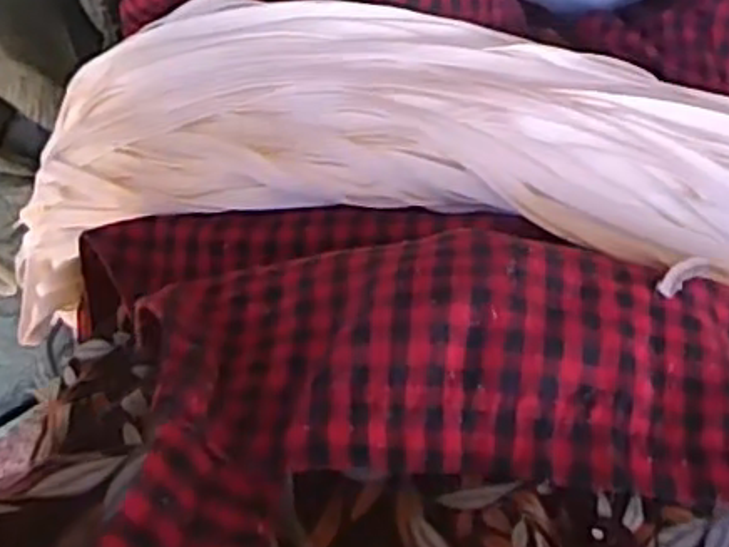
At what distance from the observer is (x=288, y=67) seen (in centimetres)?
37.1

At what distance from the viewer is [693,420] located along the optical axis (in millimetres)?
249

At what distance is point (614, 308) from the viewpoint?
0.26 m

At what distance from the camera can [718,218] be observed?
341 millimetres

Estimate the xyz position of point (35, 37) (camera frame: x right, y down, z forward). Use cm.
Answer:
(-16.8, -12.1, 49.8)

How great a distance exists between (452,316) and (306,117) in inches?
5.17

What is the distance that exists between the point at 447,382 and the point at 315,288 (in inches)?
1.99

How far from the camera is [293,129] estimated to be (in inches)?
13.94

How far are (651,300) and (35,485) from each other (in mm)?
163

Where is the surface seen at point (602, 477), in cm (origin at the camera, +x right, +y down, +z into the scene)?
(5.8, 5.0, 24.1)

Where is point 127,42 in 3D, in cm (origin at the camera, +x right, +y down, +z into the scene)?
(-10.2, -9.9, 41.6)

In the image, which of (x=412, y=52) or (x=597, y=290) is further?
(x=412, y=52)

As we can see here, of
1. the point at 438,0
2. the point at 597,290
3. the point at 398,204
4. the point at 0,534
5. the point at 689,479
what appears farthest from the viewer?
the point at 438,0

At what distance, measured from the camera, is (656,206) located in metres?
0.34

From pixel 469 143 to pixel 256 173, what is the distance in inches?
3.03

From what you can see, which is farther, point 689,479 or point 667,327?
point 667,327

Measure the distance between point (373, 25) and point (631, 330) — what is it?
0.17 metres

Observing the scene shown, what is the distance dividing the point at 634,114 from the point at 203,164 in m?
0.16

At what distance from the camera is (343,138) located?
347mm

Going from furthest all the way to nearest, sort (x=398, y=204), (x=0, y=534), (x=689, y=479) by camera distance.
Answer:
(x=398, y=204) > (x=689, y=479) > (x=0, y=534)

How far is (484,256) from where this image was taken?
0.27 metres

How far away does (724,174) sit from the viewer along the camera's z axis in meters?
0.34

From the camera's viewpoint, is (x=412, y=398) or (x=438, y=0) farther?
(x=438, y=0)
